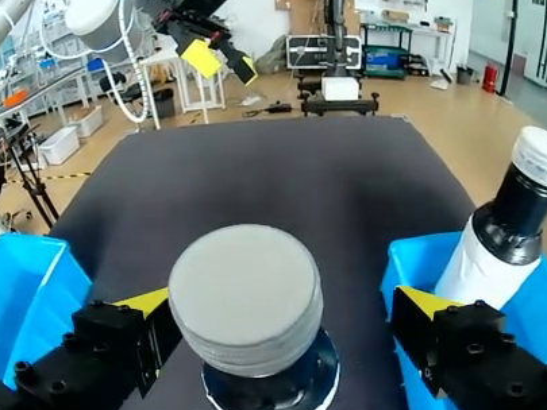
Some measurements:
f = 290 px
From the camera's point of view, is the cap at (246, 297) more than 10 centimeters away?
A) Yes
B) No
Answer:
B
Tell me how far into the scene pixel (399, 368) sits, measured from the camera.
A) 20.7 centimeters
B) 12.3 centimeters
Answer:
A
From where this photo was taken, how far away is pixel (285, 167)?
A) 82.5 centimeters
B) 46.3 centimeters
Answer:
B
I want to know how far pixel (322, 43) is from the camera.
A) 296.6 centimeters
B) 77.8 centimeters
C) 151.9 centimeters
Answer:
A
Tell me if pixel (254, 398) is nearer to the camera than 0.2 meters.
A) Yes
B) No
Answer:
A
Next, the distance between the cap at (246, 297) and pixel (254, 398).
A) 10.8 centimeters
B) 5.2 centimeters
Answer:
B
